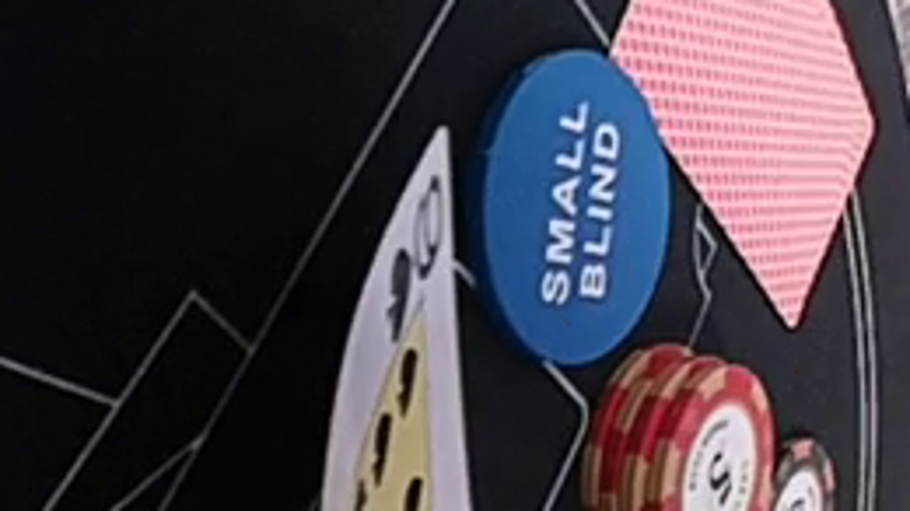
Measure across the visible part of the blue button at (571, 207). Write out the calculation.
Actual size ≈ 4.8 cm
Edges: (559, 362), (585, 52)
Size in the image = √((585 − 559)² + (362 − 52)²) = 311 px
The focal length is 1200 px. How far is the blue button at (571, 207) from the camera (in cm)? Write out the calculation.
Depth = focal length × actual size / size in the image = 1200 × 4.8 / 311 = 18.5 cm
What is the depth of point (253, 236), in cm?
14.4
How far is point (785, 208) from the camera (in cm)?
23.6
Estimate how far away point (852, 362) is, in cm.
26.2
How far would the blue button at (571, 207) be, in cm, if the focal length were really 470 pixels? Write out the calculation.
Depth = focal length × actual size / size in the image = 470 × 4.8 / 311 = 7.3 cm
